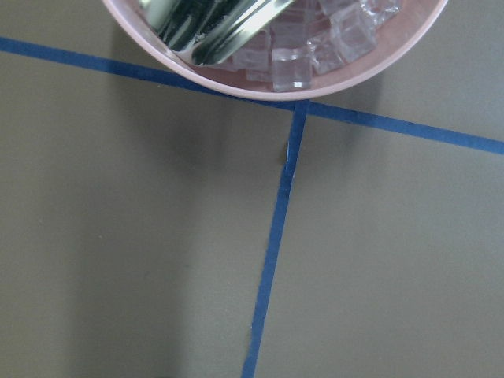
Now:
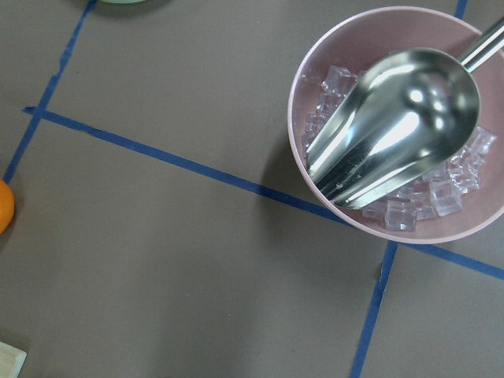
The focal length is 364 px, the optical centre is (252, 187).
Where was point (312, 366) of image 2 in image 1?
[213, 280]
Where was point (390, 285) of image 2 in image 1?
[301, 169]
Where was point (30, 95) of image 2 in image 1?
out of view
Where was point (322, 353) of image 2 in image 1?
[224, 263]
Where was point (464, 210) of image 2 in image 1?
[378, 47]
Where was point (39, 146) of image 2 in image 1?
out of view
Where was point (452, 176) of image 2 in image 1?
[362, 1]
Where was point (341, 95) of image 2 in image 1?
out of view
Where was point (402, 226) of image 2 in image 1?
[297, 84]
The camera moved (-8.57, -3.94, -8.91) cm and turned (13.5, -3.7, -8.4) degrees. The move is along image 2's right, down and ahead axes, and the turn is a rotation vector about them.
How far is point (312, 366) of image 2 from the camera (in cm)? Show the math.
In image 1: (213, 280)
Lens distortion: small
Corrected for the turn = (213, 280) rotated by (-13.5, 3.7, 8.4) degrees = (213, 372)
Shift in x = 213 - 312 = -99 px
Pixels from centre = 213 - 252 = -39 px
Depth = (focal length × move right - pixels from centre × move ahead) / shift = (364 × (-8.57) - (-39) × (-8.91)) / (-99) = (-3119.48 - 347.49) / (-99) = -3466.97 / (-99) = 35.0 cm
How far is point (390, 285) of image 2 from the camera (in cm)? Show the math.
In image 1: (301, 169)
Lens distortion: small
Corrected for the turn = (301, 169) rotated by (-13.5, 3.7, 8.4) degrees = (322, 265)
Shift in x = 322 - 390 = -68 px
Pixels from centre = 322 - 252 = 70 px
Depth = (focal length × move right - pixels from centre × move ahead) / shift = (364 × (-8.57) - 70 × (-8.91)) / (-68) = (-3119.48 - (-623.7)) / (-68) = -2495.78 / (-68) = 36.7 cm
